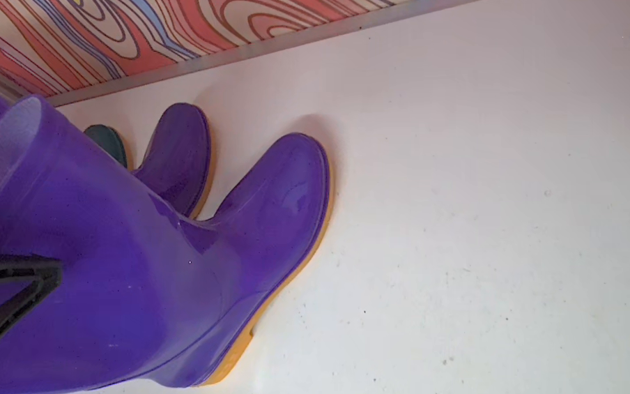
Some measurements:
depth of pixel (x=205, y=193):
513 mm
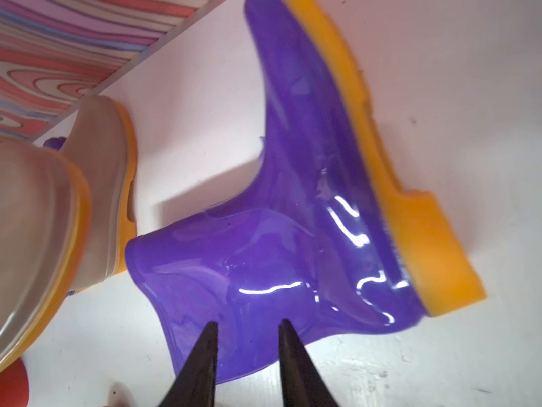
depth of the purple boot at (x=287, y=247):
165 mm
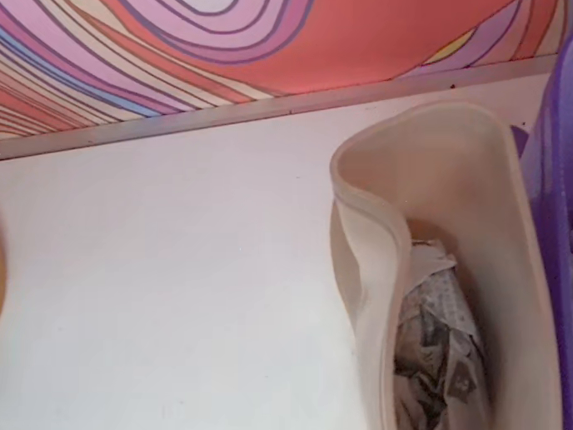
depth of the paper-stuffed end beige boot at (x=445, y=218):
246 mm
